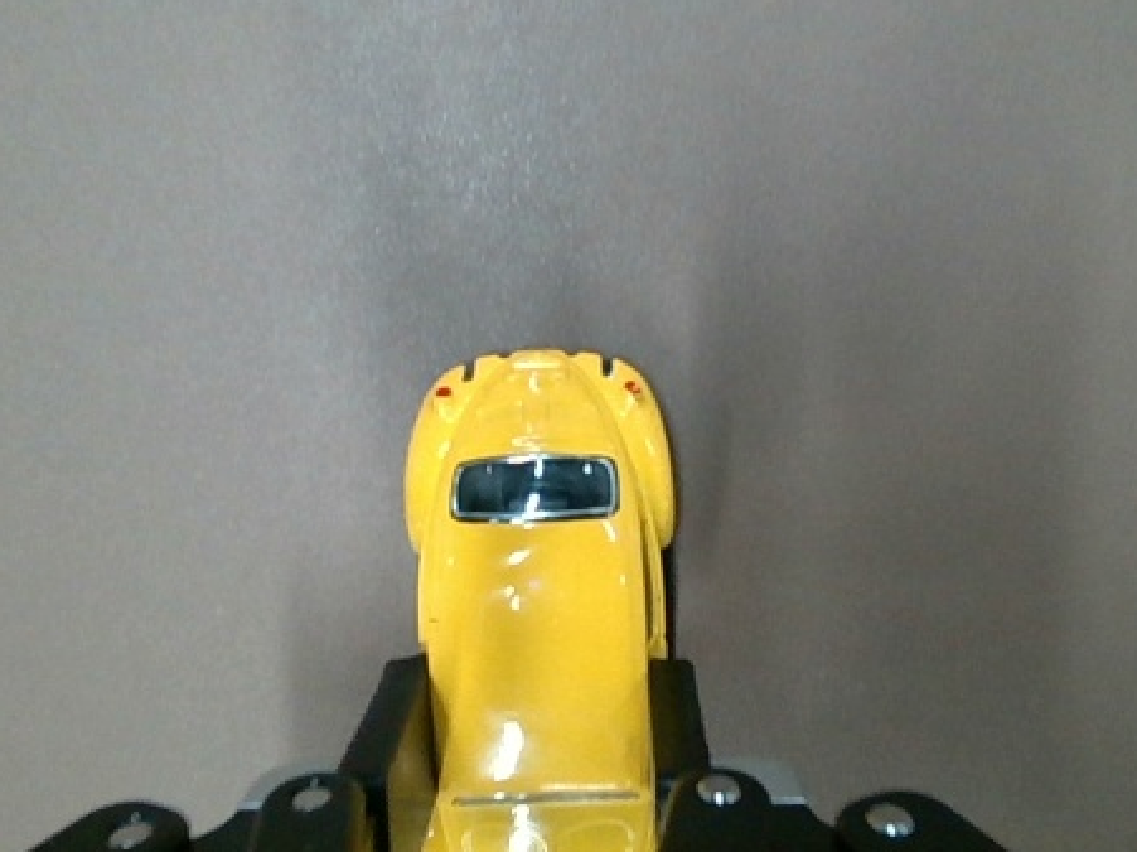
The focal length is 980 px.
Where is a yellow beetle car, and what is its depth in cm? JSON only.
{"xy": [540, 674], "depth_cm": 15.1}
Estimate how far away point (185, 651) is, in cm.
18.5
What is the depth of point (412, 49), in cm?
17.8
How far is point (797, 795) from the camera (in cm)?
13.0
